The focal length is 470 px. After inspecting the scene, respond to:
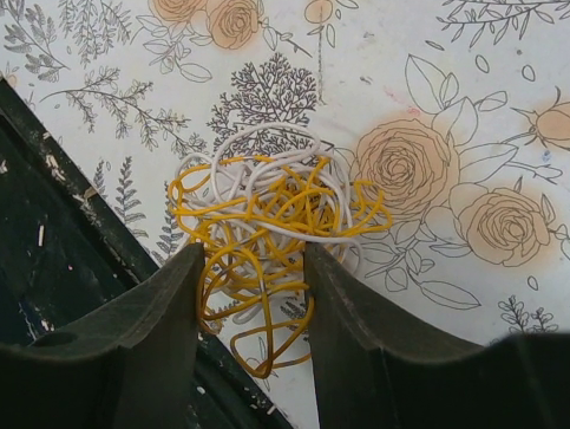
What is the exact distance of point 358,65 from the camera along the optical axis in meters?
0.19

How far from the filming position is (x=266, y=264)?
16.7 cm

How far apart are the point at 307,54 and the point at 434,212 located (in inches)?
3.34

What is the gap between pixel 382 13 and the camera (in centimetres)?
18.5

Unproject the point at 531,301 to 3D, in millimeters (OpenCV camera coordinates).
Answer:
(82, 29, 160)

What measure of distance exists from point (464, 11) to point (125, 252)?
0.20 metres

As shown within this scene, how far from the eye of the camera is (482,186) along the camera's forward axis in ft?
0.55

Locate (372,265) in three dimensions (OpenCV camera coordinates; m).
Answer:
(0.034, 0.019, 0.183)

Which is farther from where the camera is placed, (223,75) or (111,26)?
(111,26)

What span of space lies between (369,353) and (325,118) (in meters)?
0.14

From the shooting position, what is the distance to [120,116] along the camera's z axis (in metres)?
0.24

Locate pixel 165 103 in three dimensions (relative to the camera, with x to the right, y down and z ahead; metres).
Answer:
(-0.060, -0.056, 0.229)

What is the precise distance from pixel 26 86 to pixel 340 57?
203mm

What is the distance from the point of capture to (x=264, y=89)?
0.21 metres

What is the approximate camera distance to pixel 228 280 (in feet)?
0.54

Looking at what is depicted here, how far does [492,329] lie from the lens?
165mm

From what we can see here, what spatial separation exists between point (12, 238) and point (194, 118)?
152mm

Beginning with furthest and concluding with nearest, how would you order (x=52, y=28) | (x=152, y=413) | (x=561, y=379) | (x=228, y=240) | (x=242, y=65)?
(x=52, y=28) → (x=242, y=65) → (x=228, y=240) → (x=152, y=413) → (x=561, y=379)

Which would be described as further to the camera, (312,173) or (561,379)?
(312,173)

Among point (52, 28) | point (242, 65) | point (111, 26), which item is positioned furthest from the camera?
point (52, 28)

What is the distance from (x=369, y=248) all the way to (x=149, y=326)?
0.386 feet

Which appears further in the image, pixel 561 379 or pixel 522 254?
pixel 522 254

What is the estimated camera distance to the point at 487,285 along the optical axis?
6.53 inches
